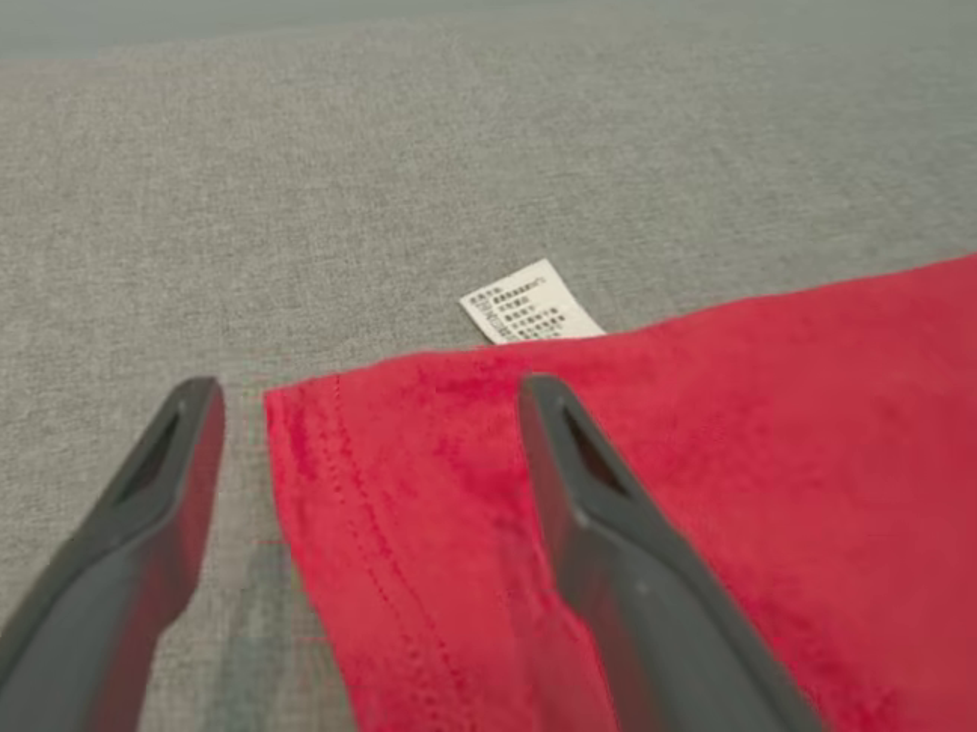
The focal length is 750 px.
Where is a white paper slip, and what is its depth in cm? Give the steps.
Location: (525, 309)
Edges: (487, 336), (572, 297)
Span in the image = sqrt((572 - 487)^2 + (336 - 297)^2) = 94 px
True span ≈ 2.5 cm
Depth = focal length * true span / span in the image = 750 * 2.5 / 94 = 19.9 cm
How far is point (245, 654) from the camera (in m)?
0.139
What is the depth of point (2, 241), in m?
0.216
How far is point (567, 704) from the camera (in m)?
0.121
